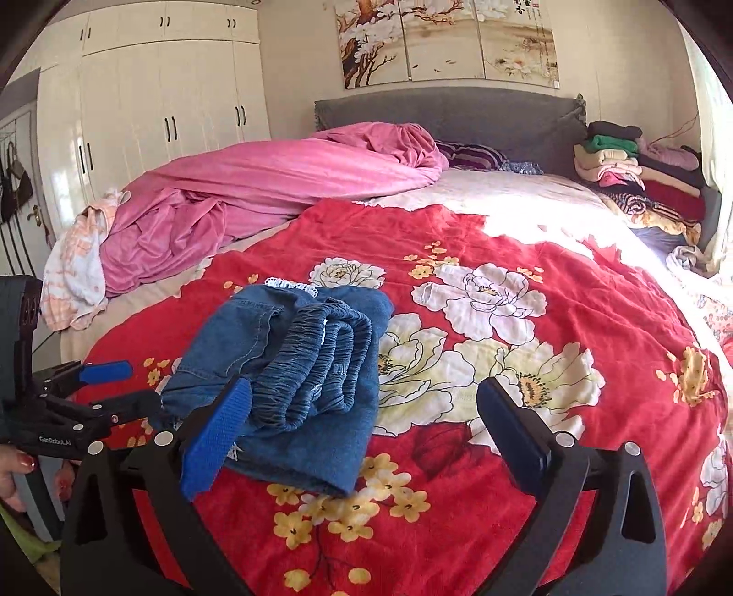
Operator: Estimate the camera's range to the surface at (504,434). Answer in meters. Leave out the unit.
Robot: 0.079
Operator: Give me the depth of the surface at (229,516). Answer in meters. Leave out the unit.
Robot: 0.137
Operator: What depth does the camera see the surface at (533,140) at (meters)? Leave out the unit.
Robot: 1.420
Operator: Along the viewing direction, how far away is the surface at (367,384) (meters)? Leave out the unit.
Robot: 0.207
Operator: Need depth of the surface at (299,429) from the camera. Answer in meters. Leave out the unit.
Robot: 0.174
